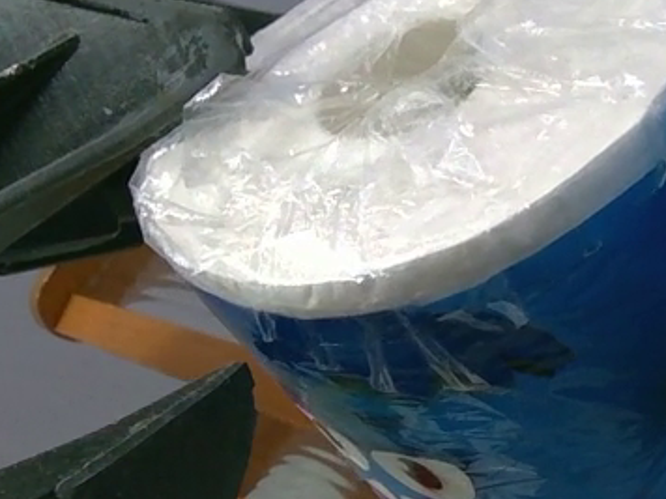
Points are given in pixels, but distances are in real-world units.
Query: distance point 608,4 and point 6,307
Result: 60.9 cm
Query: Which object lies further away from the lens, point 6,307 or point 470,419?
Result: Point 6,307
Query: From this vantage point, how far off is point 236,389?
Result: 14.7 cm
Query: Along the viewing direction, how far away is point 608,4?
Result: 12.7 cm
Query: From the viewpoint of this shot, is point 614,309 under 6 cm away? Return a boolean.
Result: False
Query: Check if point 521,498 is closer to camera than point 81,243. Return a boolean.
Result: True
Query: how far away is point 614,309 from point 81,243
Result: 14.6 cm
